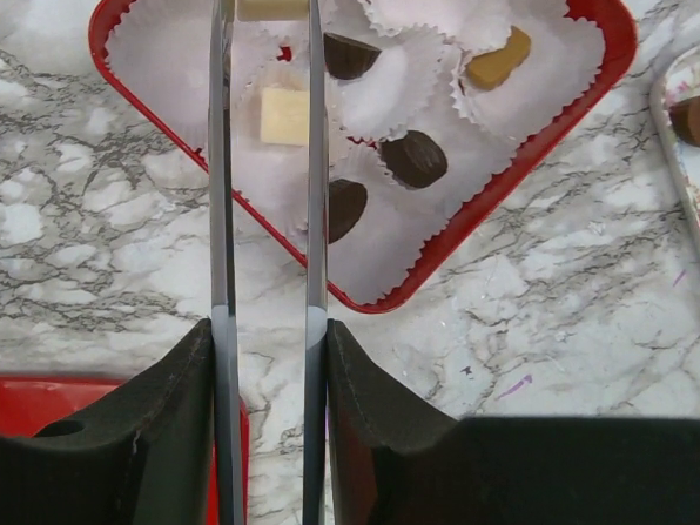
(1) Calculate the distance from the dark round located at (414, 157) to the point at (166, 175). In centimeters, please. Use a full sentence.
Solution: The distance of the dark round located at (414, 157) from the point at (166, 175) is about 13.1cm.
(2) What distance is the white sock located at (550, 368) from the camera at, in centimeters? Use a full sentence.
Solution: No white sock in view, so I can't say.
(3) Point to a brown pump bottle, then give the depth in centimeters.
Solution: I can't find the brown pump bottle in this picture.
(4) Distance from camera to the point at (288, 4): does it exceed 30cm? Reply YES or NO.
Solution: NO
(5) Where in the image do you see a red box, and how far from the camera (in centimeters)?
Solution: (482, 203), 25.3cm
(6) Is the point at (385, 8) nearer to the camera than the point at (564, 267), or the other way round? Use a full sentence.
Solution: Of the two, the point at (564, 267) and the point at (385, 8), the one nearest the camera is the point at (385, 8).
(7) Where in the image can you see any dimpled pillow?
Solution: I'd need a view that shows the dimpled pillow, and this one doesn't.
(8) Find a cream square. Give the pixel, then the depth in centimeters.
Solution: (283, 116), 25.4cm
